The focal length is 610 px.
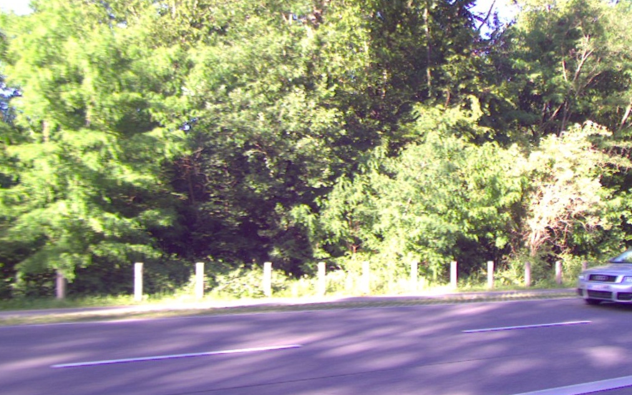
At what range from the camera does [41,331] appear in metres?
8.12

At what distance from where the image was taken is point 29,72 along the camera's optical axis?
12676 millimetres

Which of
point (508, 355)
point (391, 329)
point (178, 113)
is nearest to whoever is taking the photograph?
point (508, 355)

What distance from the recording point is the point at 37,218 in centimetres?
1312

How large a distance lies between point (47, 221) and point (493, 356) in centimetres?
1107

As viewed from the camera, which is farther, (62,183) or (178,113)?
(178,113)

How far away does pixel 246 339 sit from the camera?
7.89m

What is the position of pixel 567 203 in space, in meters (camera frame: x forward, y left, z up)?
(25.18, -10.23, -0.26)

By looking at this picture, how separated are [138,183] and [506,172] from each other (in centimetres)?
1394

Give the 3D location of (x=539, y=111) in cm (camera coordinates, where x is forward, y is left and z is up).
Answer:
(3056, -1099, 405)

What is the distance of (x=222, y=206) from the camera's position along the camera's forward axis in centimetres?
2056

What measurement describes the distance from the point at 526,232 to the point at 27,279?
59.0 ft

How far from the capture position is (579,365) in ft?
22.5

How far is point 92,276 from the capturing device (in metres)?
14.6

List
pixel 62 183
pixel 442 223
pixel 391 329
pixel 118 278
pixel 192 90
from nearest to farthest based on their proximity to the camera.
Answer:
pixel 391 329 → pixel 62 183 → pixel 118 278 → pixel 442 223 → pixel 192 90

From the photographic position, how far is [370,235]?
21.0 meters

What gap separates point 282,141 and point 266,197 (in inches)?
79.3

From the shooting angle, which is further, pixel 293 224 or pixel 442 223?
pixel 293 224

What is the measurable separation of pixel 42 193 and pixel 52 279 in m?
2.20

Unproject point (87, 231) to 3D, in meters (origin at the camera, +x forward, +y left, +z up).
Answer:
(14.15, 5.30, -0.75)

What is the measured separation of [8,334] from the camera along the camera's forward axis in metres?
8.03

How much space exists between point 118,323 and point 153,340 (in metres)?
1.49

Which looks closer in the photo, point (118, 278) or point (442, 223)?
point (118, 278)
